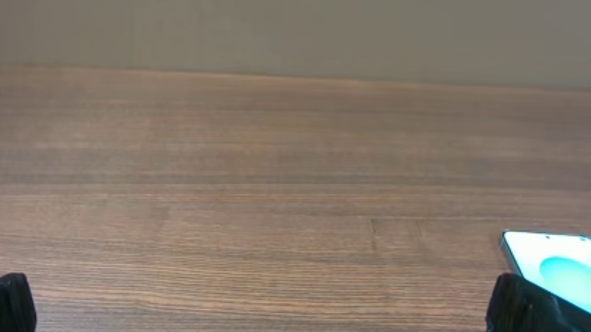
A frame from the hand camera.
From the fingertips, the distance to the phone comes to 12.9in.
